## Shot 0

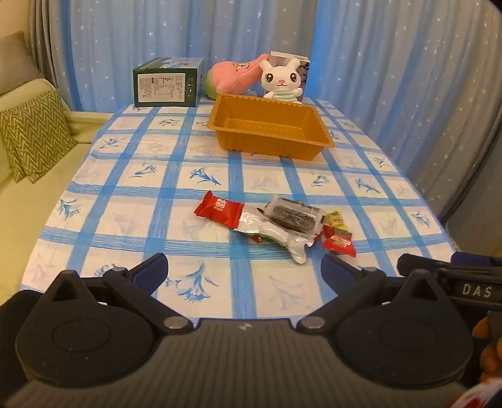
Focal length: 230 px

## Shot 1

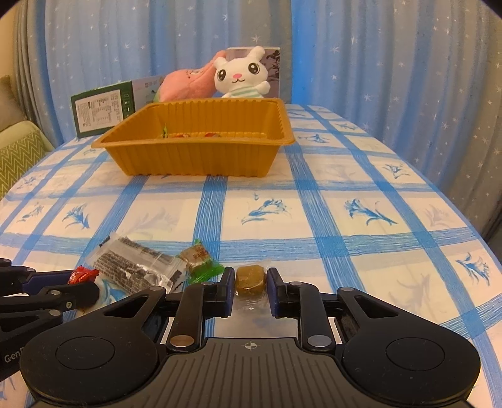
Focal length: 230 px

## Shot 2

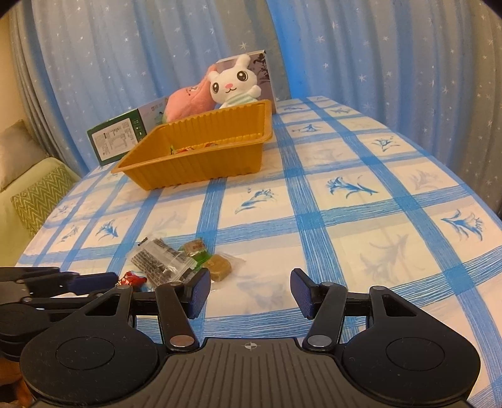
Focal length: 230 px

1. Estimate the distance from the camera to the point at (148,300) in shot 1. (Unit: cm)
8 cm
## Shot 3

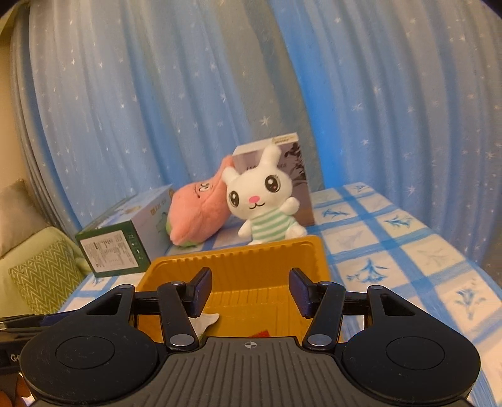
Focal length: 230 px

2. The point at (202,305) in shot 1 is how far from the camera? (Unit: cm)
8 cm
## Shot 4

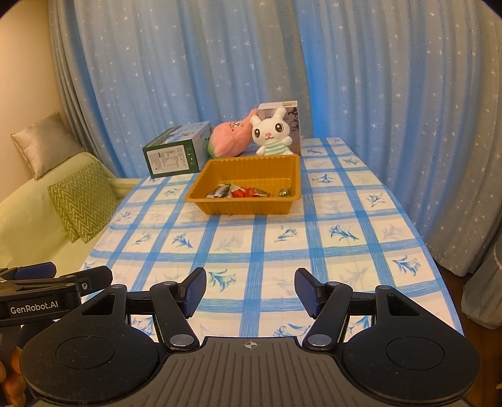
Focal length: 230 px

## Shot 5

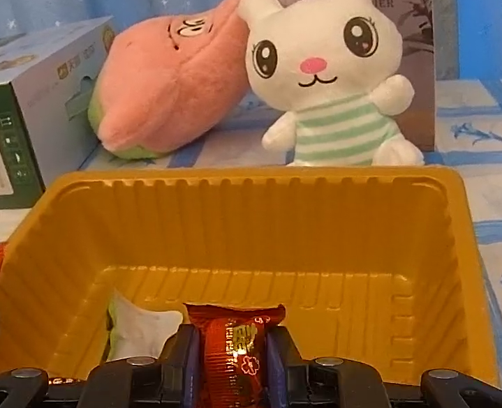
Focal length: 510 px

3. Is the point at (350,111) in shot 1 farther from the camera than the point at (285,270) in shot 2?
Yes
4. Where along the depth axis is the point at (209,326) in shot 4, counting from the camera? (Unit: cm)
35 cm
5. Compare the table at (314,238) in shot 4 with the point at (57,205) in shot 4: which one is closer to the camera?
The table at (314,238) in shot 4
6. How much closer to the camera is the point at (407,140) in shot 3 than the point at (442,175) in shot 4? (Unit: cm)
30 cm
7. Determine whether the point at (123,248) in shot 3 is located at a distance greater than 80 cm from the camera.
No
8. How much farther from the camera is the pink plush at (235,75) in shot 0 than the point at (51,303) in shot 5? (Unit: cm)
39 cm
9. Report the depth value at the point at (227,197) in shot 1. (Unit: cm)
28 cm
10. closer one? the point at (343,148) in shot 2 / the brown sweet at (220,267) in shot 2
The brown sweet at (220,267) in shot 2
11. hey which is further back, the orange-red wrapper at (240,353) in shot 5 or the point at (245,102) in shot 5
The point at (245,102) in shot 5
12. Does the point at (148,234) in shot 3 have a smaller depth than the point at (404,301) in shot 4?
No
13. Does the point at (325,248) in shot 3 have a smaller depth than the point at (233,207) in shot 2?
No
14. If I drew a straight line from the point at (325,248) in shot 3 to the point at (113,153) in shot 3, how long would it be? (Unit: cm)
87 cm
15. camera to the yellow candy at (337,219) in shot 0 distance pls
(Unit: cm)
38 cm
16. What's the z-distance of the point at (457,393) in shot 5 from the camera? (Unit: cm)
8 cm
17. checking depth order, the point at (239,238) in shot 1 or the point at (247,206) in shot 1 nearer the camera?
The point at (239,238) in shot 1
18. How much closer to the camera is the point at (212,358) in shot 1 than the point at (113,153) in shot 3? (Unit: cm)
77 cm
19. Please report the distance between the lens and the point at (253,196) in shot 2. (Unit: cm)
31 cm
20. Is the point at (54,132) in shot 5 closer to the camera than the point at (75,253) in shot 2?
No
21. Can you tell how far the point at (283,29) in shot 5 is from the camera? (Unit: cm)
38 cm
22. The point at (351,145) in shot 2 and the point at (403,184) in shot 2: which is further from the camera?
The point at (351,145) in shot 2
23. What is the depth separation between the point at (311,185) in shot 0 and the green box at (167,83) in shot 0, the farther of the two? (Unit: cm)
17 cm
